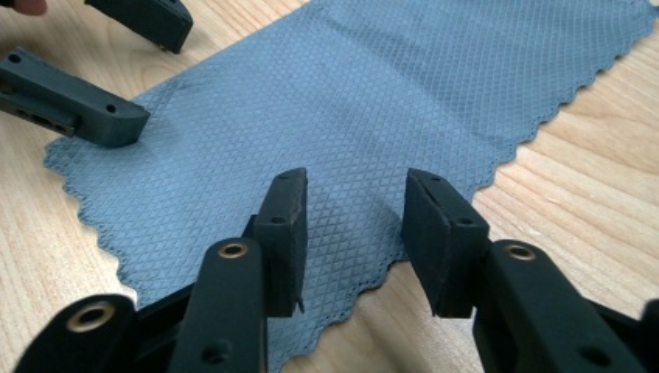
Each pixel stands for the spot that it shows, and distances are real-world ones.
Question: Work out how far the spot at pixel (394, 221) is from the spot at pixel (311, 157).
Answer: It's about 3.9 cm.

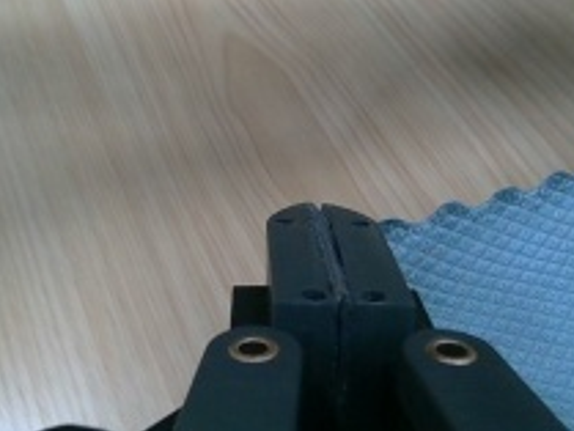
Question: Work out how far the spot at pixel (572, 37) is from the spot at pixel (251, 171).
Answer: It's about 13.6 cm.

